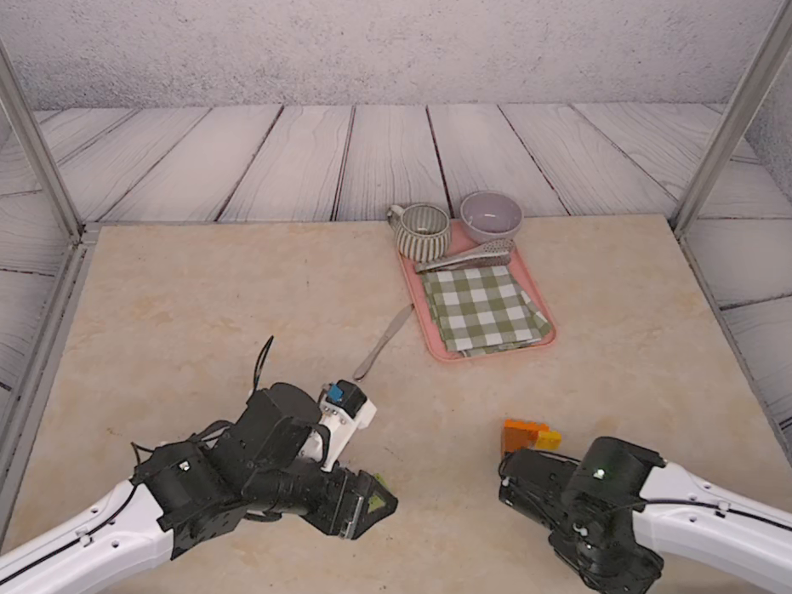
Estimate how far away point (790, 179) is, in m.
0.980
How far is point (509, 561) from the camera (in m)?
0.841
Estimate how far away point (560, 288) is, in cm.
113.5
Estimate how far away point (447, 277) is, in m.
1.129
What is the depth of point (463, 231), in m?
1.184
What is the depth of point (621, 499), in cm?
53.9
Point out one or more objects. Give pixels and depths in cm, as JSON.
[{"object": "purple bowl", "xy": [487, 217], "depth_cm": 120.5}, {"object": "ribbed grey cup", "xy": [423, 231], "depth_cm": 112.9}, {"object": "metal tongs", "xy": [482, 255], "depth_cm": 112.6}]
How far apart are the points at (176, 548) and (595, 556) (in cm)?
39.9
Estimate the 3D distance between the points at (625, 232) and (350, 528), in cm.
86.7
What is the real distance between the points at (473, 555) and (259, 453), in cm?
42.5
